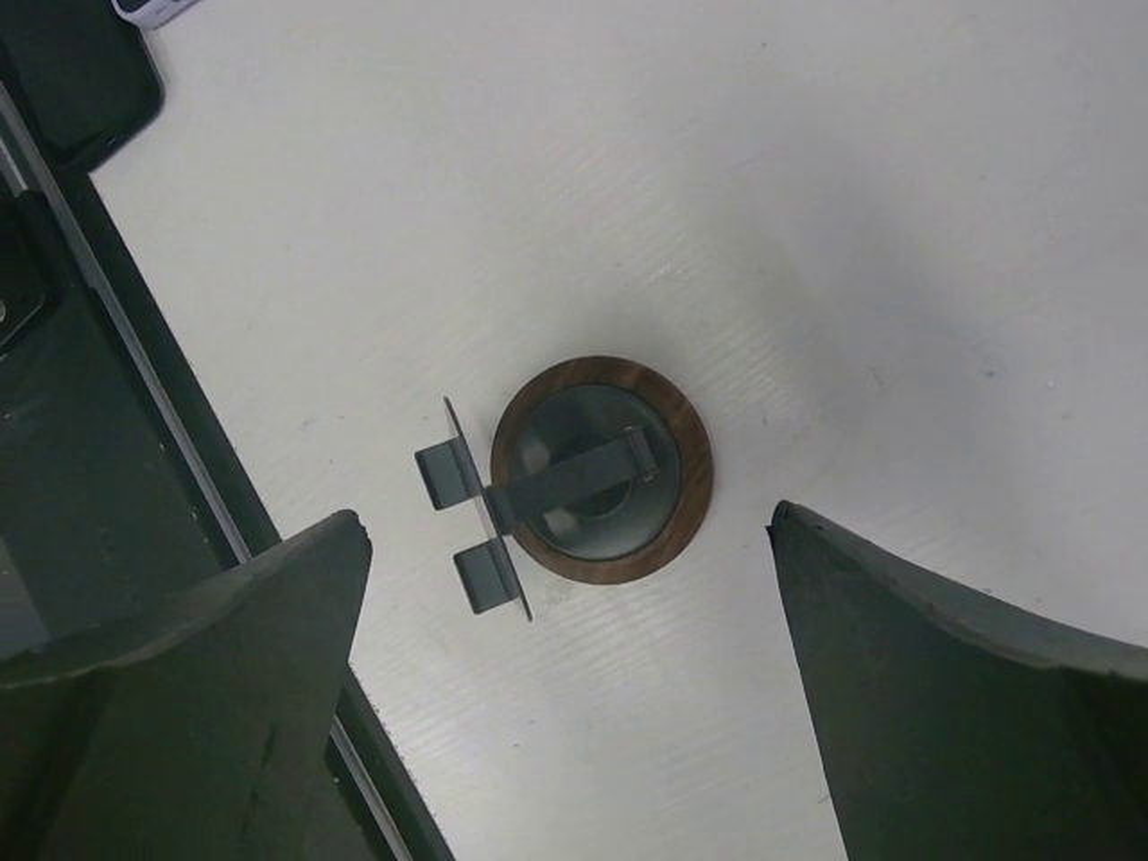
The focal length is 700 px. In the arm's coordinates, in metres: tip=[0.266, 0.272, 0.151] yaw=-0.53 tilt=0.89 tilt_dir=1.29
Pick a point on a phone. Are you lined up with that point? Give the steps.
Phone: pixel (78, 70)
Spot straight below the gripper: (672, 474)
Error right in the picture: about -0.304 m
Error up in the picture: about 0.200 m
Picture right, in the arm's axes = (cos(yaw), sin(yaw)) = (cos(-0.53), sin(-0.53)) = (0.863, -0.506)
Picture up, in the arm's axes = (-sin(yaw), cos(yaw)) = (0.506, 0.863)
Move = error right * picture right + error up * picture up = -0.304 * (0.863, -0.506) + 0.200 * (0.506, 0.863) = (-0.161, 0.326) m
New position = tip + move = (0.266, 0.272) + (-0.161, 0.326) = (0.105, 0.598) m
Length of the move = sqrt((-0.161)^2 + 0.326^2) = 0.364 m
Lined up (within 0.02 m)? 0.364 >= 0.02, so no
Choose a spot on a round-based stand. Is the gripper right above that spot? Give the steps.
Round-based stand: pixel (619, 533)
Spot straight below the gripper: (672, 474)
Error right in the picture: about -0.021 m
Error up in the picture: about -0.025 m
Picture right, in the arm's axes = (cos(yaw), sin(yaw)) = (cos(-0.53), sin(-0.53)) = (0.863, -0.506)
Picture up, in the arm's axes = (-sin(yaw), cos(yaw)) = (0.506, 0.863)
Move = error right * picture right + error up * picture up = -0.021 * (0.863, -0.506) + (-0.025) * (0.506, 0.863) = (-0.031, -0.011) m
New position = tip + move = (0.266, 0.272) + (-0.031, -0.011) = (0.235, 0.261) m
Length of the move = sqrt((-0.031)^2 + (-0.011)^2) = 0.033 m
Lined up (within 0.02 m)? 0.033 >= 0.02, so no
